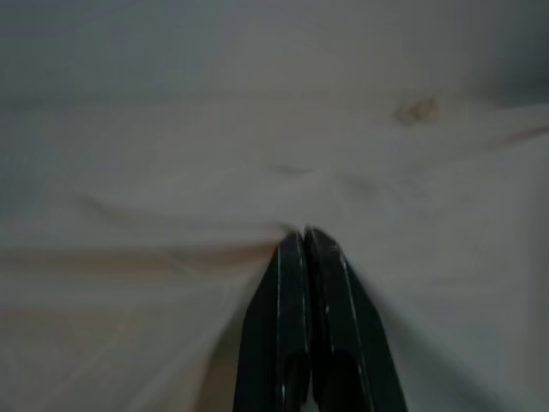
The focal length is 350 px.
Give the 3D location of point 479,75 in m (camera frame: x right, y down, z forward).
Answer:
(0.517, -0.331, 0.887)

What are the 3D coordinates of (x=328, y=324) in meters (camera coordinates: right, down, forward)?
(0.010, 0.024, 0.069)

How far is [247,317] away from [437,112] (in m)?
0.85

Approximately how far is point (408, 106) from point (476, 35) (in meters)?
0.22

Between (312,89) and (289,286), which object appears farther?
(312,89)

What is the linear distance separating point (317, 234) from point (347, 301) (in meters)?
0.03

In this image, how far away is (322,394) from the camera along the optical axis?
0.229ft

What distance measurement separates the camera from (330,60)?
822 mm

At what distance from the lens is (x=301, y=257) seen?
0.09 metres

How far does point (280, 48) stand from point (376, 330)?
83.3cm

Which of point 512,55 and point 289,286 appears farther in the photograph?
point 512,55

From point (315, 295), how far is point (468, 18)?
94.6 centimetres

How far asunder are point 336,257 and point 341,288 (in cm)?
1.1

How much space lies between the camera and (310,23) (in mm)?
788

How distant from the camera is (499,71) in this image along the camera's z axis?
2.889 feet

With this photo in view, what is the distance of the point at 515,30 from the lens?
808 mm

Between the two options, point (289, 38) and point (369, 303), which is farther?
point (289, 38)

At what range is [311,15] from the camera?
0.78 m

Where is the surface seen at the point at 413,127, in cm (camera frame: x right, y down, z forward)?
(30.1, -17.1, 76.4)

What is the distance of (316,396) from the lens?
7.0cm

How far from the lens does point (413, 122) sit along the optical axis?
30.54 inches
